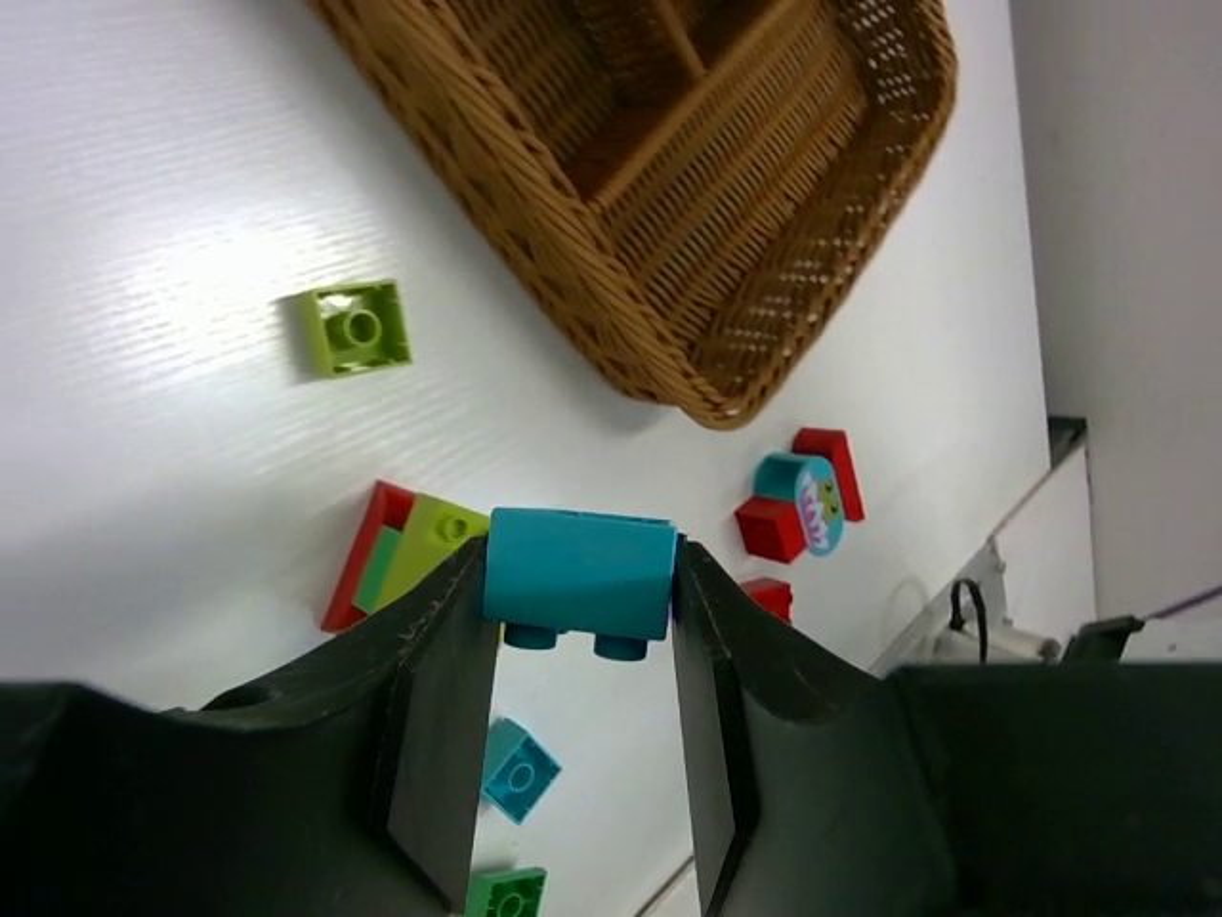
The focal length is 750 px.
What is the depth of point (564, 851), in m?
0.38
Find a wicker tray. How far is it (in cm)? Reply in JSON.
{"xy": [690, 170], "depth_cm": 38.0}
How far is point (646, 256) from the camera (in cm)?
36.7
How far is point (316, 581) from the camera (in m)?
0.29
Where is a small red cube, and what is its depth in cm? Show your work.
Position in the image: (770, 524)
Endpoints: (761, 497), (780, 561)
Apparent span = sqrt((780 - 761)**2 + (561 - 497)**2) = 67 px
Real span ~ 3.8 cm
Depth = focal length * real span / apparent span = 750 * 3.8 / 67 = 42.5 cm
